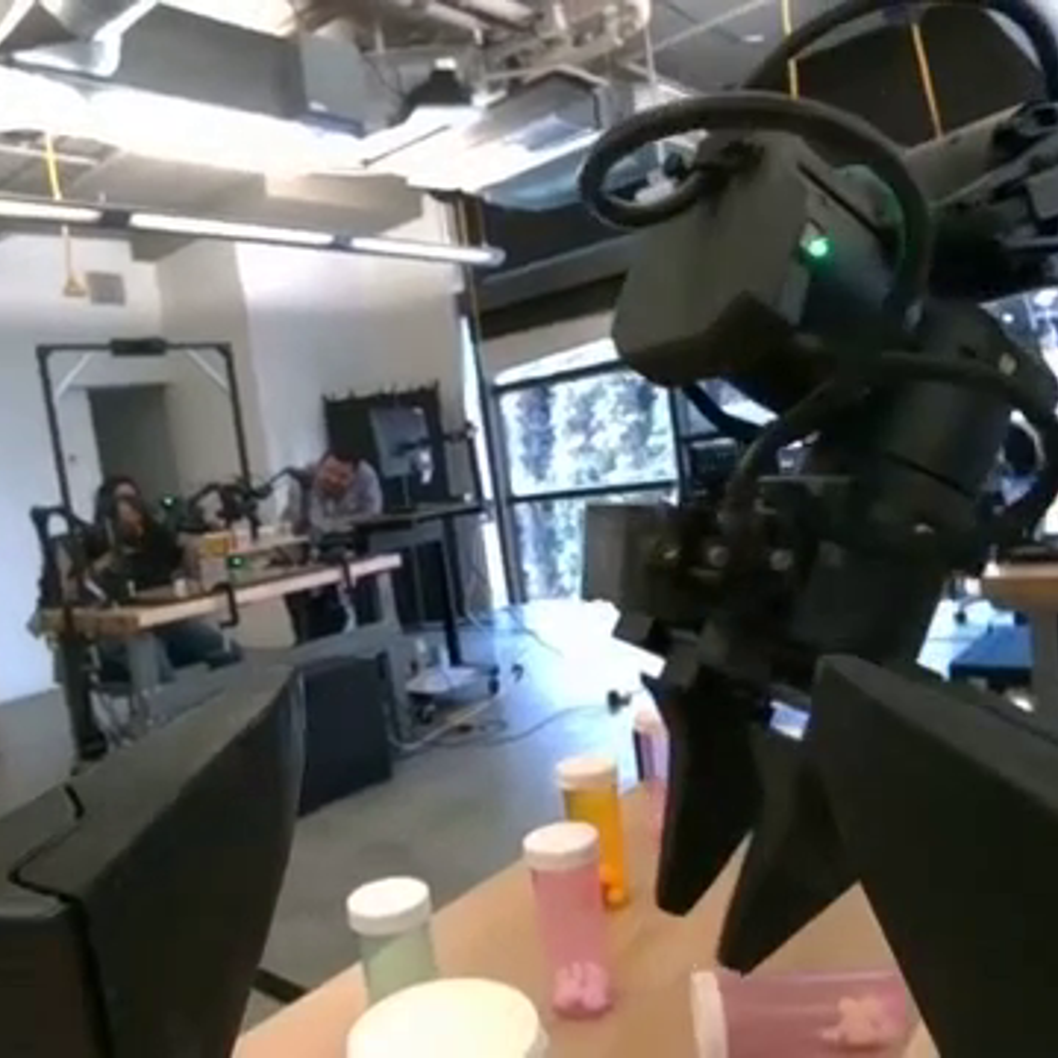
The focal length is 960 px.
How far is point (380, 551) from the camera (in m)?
4.098
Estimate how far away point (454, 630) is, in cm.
451.3
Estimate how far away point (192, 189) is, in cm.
474.5
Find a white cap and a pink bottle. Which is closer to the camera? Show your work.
White cap: at (389, 906), depth ~ 30.1 cm
Pink bottle: at (559, 847), depth ~ 33.3 cm
Compare the depths: 30.1 < 33.3
Closer: white cap
